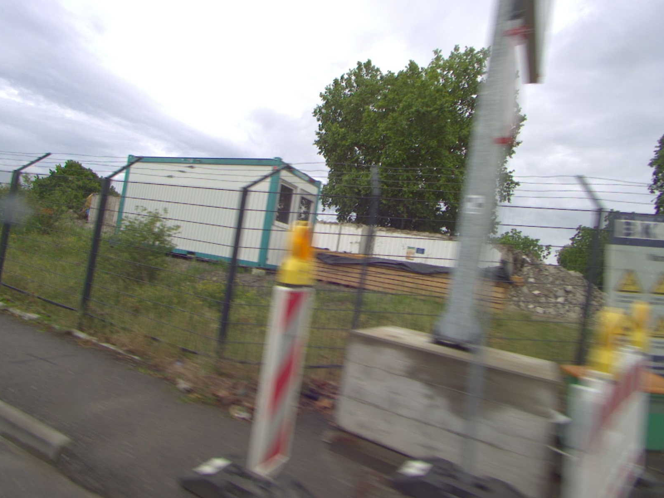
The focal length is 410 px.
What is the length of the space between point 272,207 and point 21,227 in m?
10.3

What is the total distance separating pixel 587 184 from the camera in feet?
16.4

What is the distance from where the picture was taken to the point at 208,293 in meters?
8.07

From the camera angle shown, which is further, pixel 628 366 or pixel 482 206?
pixel 482 206

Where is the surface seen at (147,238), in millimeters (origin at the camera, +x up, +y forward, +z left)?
(206, 8005, 3676)

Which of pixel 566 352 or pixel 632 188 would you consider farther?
pixel 566 352

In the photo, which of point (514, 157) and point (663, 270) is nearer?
point (514, 157)

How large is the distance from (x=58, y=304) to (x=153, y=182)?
289 inches

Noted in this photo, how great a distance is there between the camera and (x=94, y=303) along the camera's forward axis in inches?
211

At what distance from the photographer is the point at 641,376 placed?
297cm

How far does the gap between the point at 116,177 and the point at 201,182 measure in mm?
6221

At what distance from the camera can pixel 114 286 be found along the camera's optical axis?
7.61 metres

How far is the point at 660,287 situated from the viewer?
4585mm

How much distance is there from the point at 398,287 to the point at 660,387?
6011mm

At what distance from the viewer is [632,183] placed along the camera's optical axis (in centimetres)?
514

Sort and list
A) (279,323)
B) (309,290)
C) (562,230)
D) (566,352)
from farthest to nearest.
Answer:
(279,323)
(566,352)
(562,230)
(309,290)

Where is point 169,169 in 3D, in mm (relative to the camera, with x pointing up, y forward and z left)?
(2352, 12416, 5001)

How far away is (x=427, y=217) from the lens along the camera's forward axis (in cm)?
4277

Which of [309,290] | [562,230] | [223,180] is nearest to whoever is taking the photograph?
[309,290]

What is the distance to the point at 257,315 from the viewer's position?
6.79 m

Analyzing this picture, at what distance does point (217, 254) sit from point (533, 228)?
337 inches

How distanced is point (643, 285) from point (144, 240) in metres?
7.58

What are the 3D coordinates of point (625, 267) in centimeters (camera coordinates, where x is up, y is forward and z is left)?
(-20, 461, -318)
